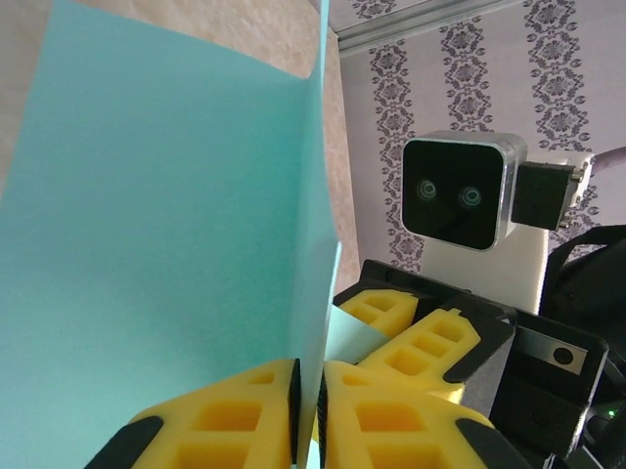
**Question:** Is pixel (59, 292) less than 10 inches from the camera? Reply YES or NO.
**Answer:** YES

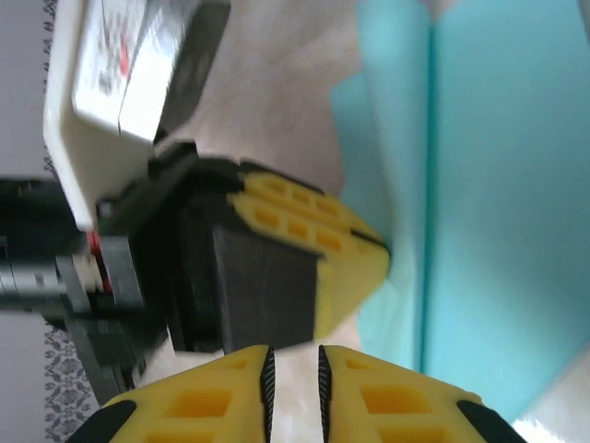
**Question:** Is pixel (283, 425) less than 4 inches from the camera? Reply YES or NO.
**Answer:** NO

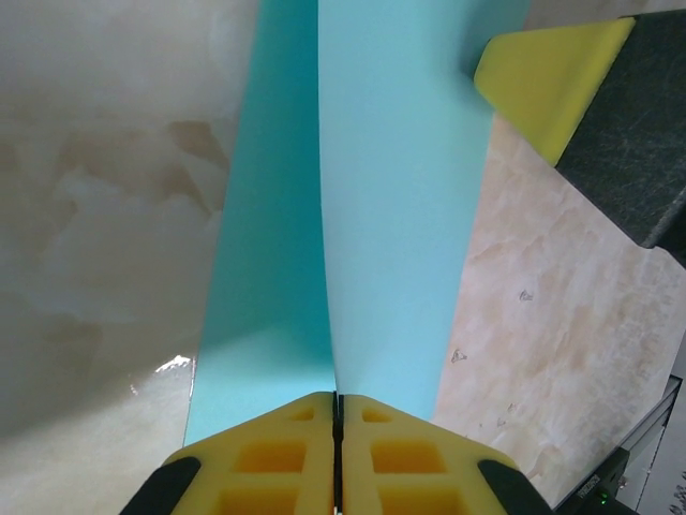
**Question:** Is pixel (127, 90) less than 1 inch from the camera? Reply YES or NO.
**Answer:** NO

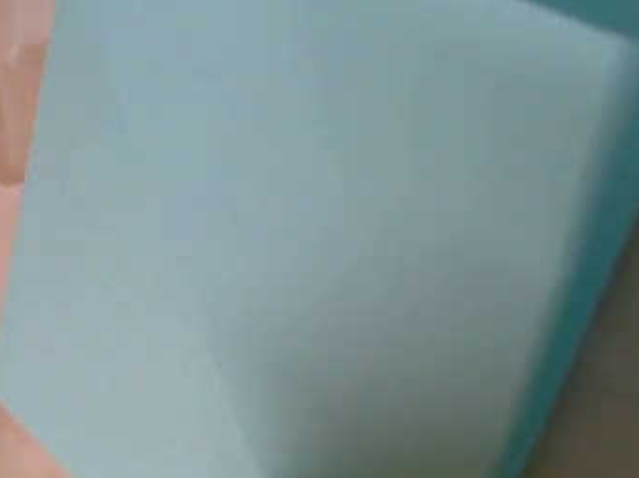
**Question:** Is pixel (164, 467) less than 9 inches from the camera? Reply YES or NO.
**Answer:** YES

